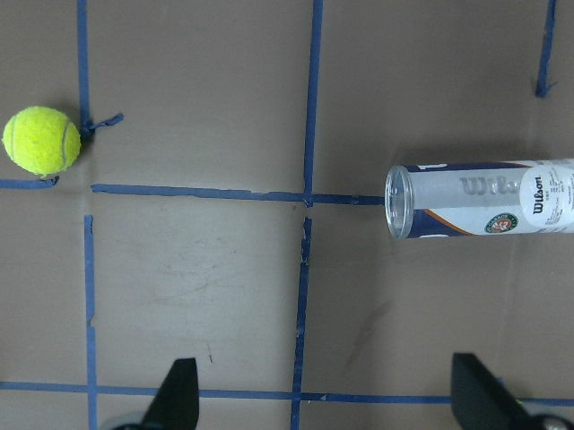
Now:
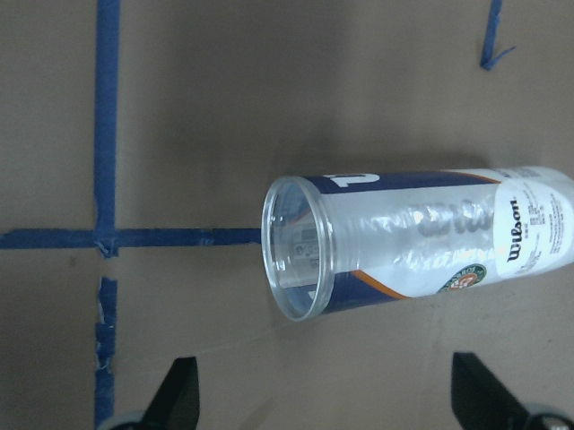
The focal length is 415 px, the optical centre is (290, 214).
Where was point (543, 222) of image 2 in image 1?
[562, 191]
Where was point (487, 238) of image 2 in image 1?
[514, 198]
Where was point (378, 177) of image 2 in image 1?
[446, 165]
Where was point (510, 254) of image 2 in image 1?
[535, 209]
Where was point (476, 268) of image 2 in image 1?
[508, 215]
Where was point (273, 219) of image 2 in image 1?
[391, 191]
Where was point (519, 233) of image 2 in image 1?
[541, 196]
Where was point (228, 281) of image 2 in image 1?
[366, 225]
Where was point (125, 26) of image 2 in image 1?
[319, 100]
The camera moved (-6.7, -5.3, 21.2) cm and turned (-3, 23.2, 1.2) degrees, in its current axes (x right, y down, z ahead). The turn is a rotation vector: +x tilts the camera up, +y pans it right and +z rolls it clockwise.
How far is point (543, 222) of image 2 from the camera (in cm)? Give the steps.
Same point in image 1: (562, 191)
Lens distortion: small
Corrected for the turn = (562, 191) rotated by (3, -23.2, -1.2) degrees = (363, 171)
Disparity in x = 363 - 543 = -180 px
Pixels from centre = 363 - 290 = 73 px
Depth = (focal length × move right - pixels from centre × move ahead) / disparity = (415 × (-6.7) - 73 × 21.2) / (-180) = (-2780.5 - 1547.6) / (-180) = -4328.1 / (-180) = 24.0 cm
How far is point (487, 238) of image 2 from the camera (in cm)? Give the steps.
Same point in image 1: (514, 198)
Lens distortion: small
Corrected for the turn = (514, 198) rotated by (3, -23.2, -1.2) degrees = (327, 177)
Disparity in x = 327 - 487 = -160 px
Pixels from centre = 327 - 290 = 37 px
Depth = (focal length × move right - pixels from centre × move ahead) / disparity = (415 × (-6.7) - 37 × 21.2) / (-160) = (-2780.5 - 784.4) / (-160) = -3564.9 / (-160) = 22.3 cm
